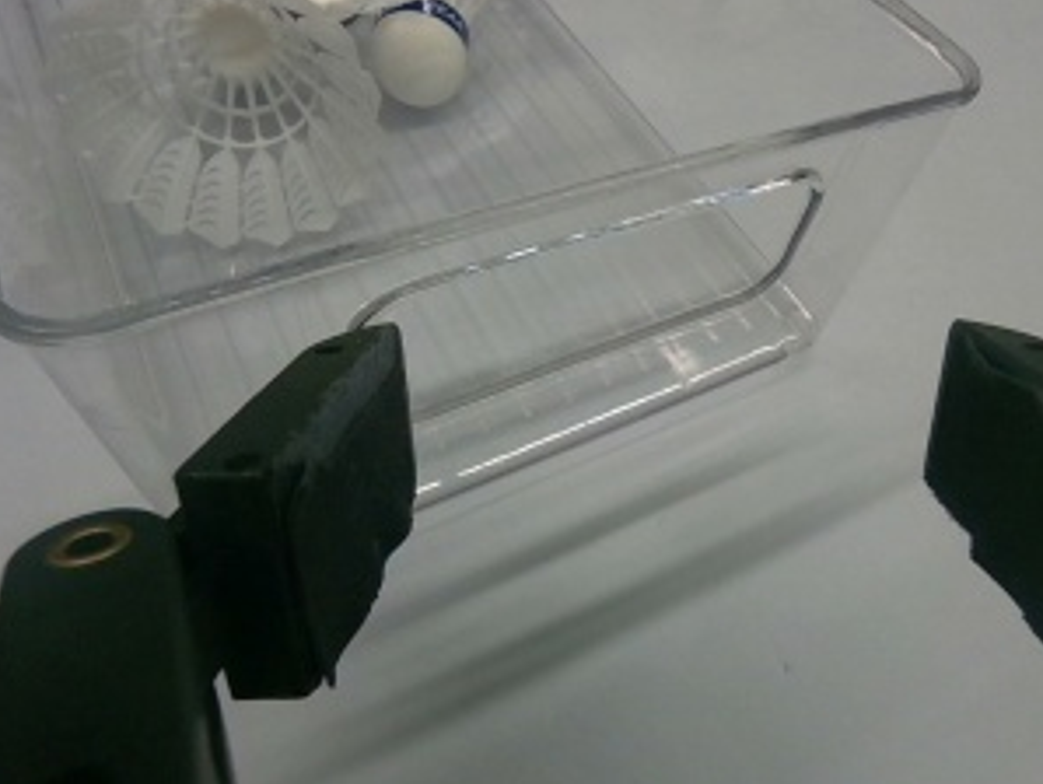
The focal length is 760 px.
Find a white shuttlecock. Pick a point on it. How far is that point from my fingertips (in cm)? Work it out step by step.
Where the fingertips would meet: at (653, 370), depth: about 10.8 cm
White shuttlecock: at (215, 89), depth: about 20.8 cm
Forward = object depth - fingertip depth = 20.8 - 10.8 = 10.0 cm
Right of the fingertips: about -11.7 cm
Down from the fingertips: about -8.2 cm
Total distance = sqrt(forward^2 + right^2 + down^2) = sqrt(10.0^2 + (-11.7)^2 + (-8.2)^2) = 17.4 cm
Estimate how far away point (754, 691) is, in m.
0.146
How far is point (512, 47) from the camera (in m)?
0.254
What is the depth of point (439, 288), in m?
0.189
